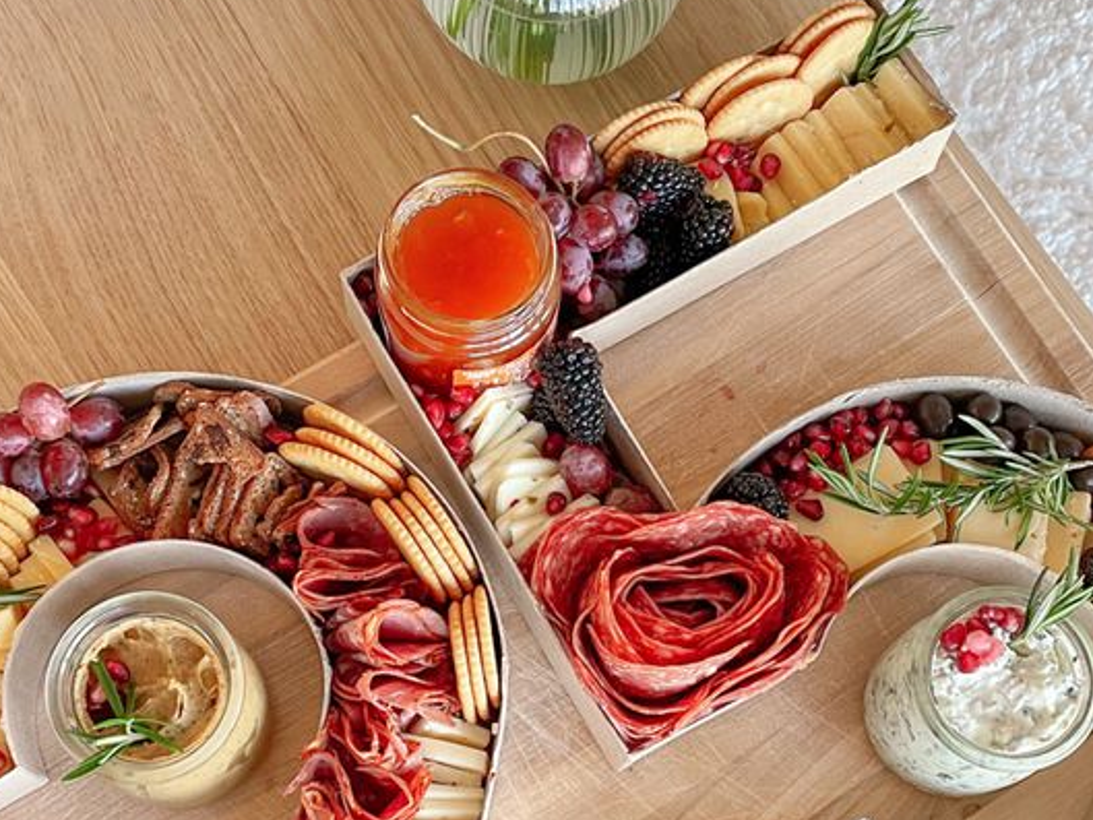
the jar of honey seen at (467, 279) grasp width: 56 millimeters
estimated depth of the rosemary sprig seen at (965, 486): 804 millimeters
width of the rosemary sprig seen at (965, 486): 31 millimeters
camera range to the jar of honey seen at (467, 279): 776 millimeters
